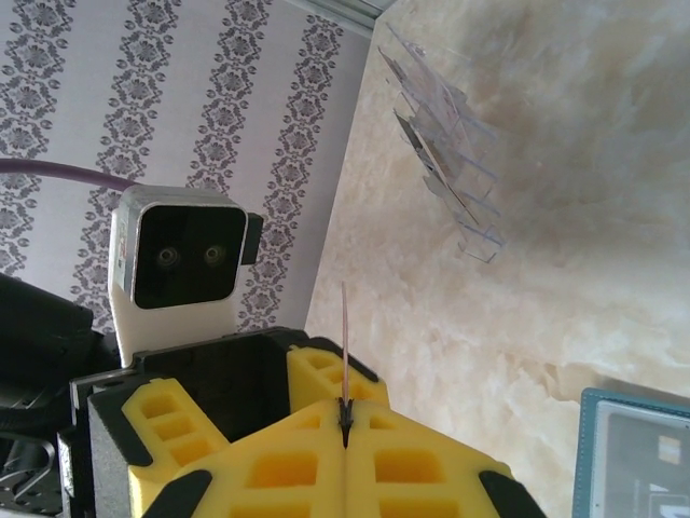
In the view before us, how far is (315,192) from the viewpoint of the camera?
783mm

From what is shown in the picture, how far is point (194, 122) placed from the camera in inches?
27.30

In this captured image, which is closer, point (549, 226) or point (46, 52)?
point (549, 226)

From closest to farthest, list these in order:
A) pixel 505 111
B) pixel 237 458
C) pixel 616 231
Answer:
pixel 237 458 → pixel 616 231 → pixel 505 111

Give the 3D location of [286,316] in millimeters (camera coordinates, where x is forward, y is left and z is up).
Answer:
(797, 111, -99)

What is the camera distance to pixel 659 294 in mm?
223

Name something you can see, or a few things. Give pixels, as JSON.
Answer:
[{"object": "tray", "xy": [446, 162]}, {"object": "card", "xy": [345, 344]}]

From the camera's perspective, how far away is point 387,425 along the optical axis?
79 mm

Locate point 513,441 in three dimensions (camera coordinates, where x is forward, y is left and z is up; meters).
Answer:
(0.290, -0.116, -0.123)

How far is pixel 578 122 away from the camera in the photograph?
0.291 metres

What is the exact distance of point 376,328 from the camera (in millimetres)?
501

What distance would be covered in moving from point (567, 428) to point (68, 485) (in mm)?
258

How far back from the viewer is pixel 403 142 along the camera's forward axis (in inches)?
20.79

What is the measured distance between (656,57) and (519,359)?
0.206 meters

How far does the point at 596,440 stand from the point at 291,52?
72.0 cm

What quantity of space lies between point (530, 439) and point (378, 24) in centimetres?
65.9

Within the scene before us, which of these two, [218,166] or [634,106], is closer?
[634,106]

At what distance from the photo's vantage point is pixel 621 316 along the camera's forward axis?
0.239 meters
